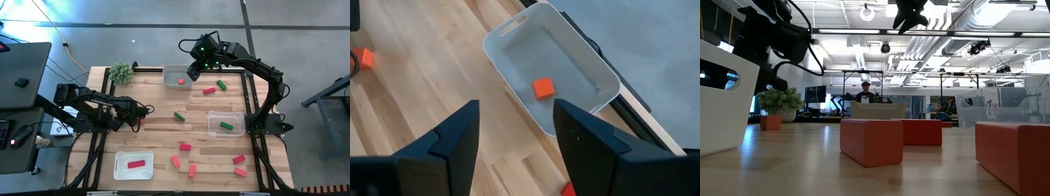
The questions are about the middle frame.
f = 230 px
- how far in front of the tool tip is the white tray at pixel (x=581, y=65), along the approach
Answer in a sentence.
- Counting only the direction the gripper points, the white tray at pixel (x=581, y=65) is ahead of the jaw tips by 305 mm.
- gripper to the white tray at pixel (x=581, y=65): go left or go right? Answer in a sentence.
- With the gripper as reference, the white tray at pixel (x=581, y=65) sits to the right.
